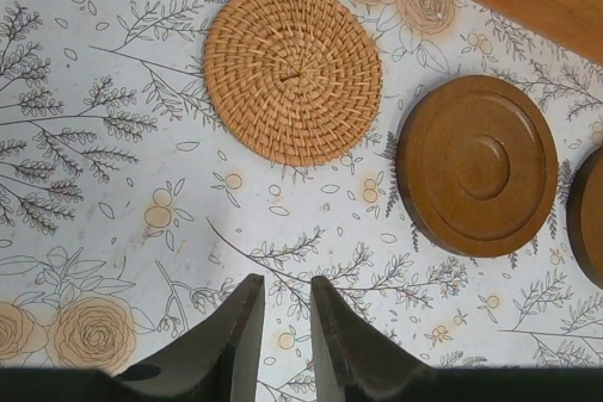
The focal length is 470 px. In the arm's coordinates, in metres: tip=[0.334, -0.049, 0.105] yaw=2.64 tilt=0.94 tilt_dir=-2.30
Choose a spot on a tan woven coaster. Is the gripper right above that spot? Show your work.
Tan woven coaster: pixel (291, 66)
Going straight down, the gripper lands at: (232, 268)
Error right in the picture ≈ 0.029 m
Error up in the picture ≈ 0.107 m
Picture right, in the arm's axes = (cos(yaw), sin(yaw)) = (cos(2.64), sin(2.64)) = (-0.877, 0.481)
Picture up, in the arm's axes = (-sin(yaw), cos(yaw)) = (-0.481, -0.877)
Move = error right × picture right + error up × picture up = 0.029 × (-0.877, 0.481) + 0.107 × (-0.481, -0.877) = (-0.077, -0.080) m
New position = tip + move = (0.334, -0.049) + (-0.077, -0.080) = (0.257, -0.129) m
Distance to move = √((-0.077)² + (-0.080)²) = 0.111 m
Lined up (within 0.02 m)? 0.111 ≥ 0.02, so no
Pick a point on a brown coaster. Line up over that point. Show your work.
Brown coaster: pixel (478, 166)
Going straight down, the gripper lands at: (232, 268)
Error right in the picture ≈ 0.146 m
Error up in the picture ≈ 0.060 m
Picture right, in the arm's axes = (cos(yaw), sin(yaw)) = (cos(2.64), sin(2.64)) = (-0.877, 0.481)
Picture up, in the arm's axes = (-sin(yaw), cos(yaw)) = (-0.481, -0.877)
Move = error right × picture right + error up × picture up = 0.146 × (-0.877, 0.481) + 0.060 × (-0.481, -0.877) = (-0.157, 0.018) m
New position = tip + move = (0.334, -0.049) + (-0.157, 0.018) = (0.177, -0.031) m
Distance to move = √((-0.157)² + 0.018²) = 0.158 m
Already lined up (within 0.02 m)? 0.158 ≥ 0.02, so no
